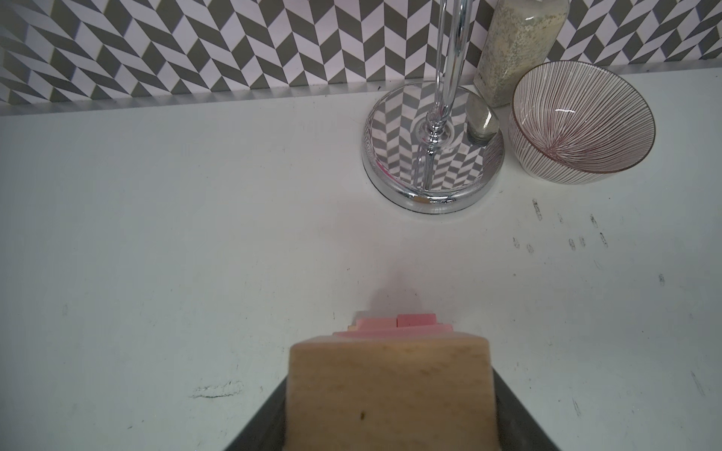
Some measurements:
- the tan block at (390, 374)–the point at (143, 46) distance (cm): 38.6
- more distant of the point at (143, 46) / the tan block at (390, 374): point at (143, 46)
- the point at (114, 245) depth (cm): 24.0
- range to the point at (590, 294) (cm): 21.6
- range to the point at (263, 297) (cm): 22.0
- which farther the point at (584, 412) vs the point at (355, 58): point at (355, 58)
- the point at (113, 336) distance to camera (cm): 21.1
